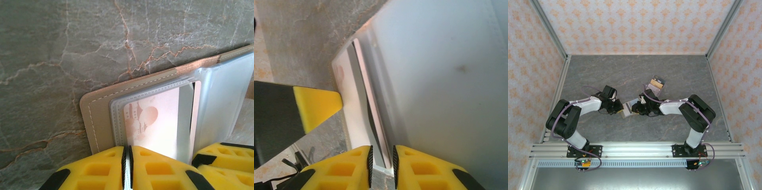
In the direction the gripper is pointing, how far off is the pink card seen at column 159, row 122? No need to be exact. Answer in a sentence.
The forward distance from the fingertips along the tool axis to the pink card seen at column 159, row 122 is 1 centimetre.
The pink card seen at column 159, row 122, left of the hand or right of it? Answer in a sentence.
Relative to the gripper, the pink card seen at column 159, row 122 is on the right.
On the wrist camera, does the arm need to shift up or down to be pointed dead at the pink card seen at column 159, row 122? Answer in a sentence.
Per the wrist feed, pointing the jaws at the pink card seen at column 159, row 122 needs a move up.
